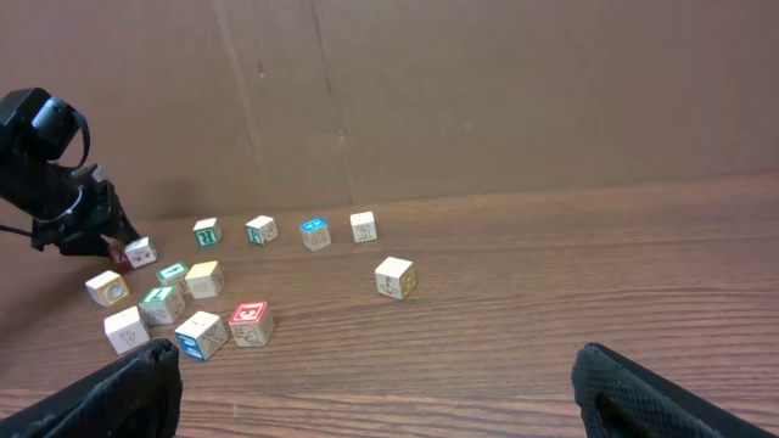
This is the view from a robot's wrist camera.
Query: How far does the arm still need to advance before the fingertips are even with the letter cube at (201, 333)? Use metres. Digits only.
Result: 0.210
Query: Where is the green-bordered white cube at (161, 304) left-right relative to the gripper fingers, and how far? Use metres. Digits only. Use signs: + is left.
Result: +0.241
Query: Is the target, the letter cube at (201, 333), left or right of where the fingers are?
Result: left
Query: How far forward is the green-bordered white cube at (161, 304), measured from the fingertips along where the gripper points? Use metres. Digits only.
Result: 0.267
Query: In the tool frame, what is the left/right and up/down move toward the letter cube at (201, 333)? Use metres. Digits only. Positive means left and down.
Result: (+0.171, +0.175)
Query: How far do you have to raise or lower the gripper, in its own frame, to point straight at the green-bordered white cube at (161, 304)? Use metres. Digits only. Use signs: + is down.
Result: +0.186
